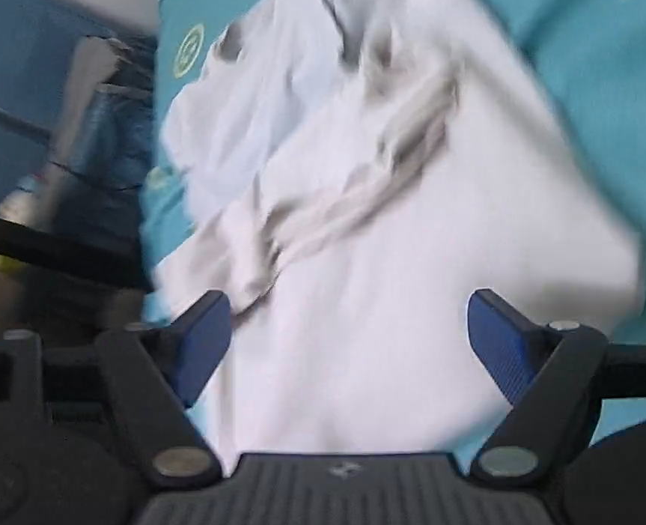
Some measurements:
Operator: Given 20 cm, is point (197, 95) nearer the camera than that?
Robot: No
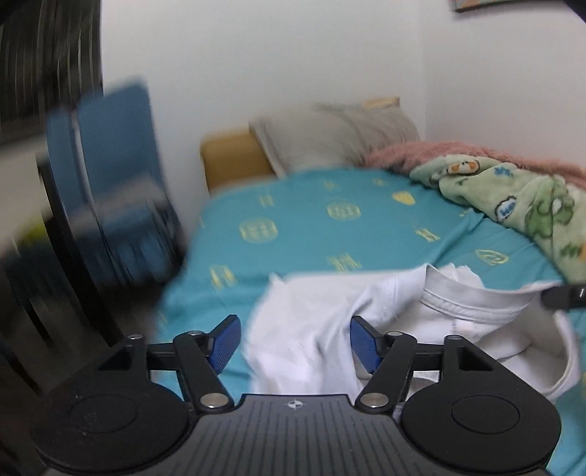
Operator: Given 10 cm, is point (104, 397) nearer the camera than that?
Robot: Yes
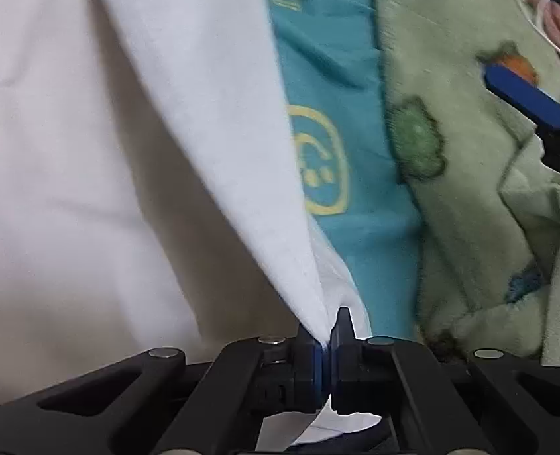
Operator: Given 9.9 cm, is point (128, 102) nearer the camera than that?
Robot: No
